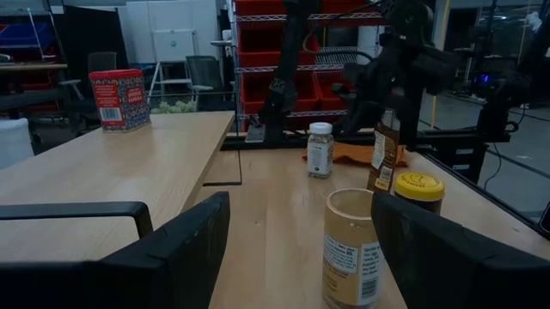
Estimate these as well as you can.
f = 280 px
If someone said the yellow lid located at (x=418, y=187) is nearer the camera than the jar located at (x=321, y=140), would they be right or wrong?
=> right
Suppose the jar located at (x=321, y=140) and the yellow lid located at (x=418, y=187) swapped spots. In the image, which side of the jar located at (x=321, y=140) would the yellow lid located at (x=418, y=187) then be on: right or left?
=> left
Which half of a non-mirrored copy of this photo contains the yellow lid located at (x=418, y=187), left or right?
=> right
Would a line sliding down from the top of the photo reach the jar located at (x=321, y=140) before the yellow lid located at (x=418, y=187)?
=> yes
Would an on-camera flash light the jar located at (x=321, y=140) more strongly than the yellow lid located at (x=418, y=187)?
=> no
